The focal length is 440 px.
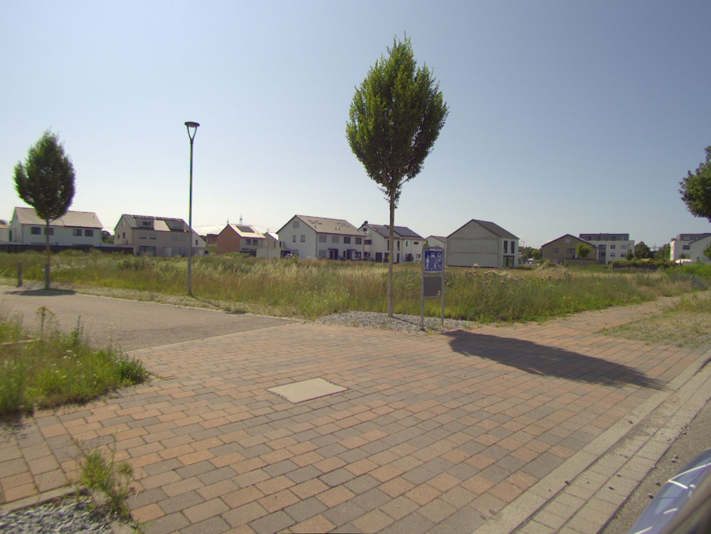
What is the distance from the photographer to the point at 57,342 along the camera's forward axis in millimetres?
5579

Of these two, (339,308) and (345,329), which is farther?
(339,308)

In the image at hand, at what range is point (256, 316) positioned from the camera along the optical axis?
1003cm

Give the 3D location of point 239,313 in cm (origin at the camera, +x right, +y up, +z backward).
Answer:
(-283, -108, -1060)

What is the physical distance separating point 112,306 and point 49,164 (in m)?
9.56

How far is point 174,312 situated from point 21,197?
36.5ft

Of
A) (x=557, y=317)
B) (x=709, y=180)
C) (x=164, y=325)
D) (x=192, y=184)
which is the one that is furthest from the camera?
(x=709, y=180)

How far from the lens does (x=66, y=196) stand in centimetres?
1726

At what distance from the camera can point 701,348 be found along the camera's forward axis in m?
8.13

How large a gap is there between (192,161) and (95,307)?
6.00 m

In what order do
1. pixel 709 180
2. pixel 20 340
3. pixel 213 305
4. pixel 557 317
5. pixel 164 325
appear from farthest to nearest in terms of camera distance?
pixel 709 180
pixel 213 305
pixel 557 317
pixel 164 325
pixel 20 340

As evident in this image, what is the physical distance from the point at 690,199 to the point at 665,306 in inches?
184

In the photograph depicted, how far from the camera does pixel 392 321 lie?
30.9ft

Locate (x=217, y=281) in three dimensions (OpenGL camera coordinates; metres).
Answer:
(-4.74, -0.49, -14.87)

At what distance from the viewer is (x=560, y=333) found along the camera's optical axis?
29.5ft

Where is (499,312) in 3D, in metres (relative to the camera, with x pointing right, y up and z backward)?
(3.31, -1.01, -10.47)

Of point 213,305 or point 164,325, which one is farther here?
point 213,305

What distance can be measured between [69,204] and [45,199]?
3.68ft

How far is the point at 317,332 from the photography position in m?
7.94

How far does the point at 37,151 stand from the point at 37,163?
1.48 ft

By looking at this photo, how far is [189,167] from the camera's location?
14284mm

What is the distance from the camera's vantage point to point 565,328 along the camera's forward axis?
959 cm

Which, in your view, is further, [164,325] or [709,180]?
[709,180]
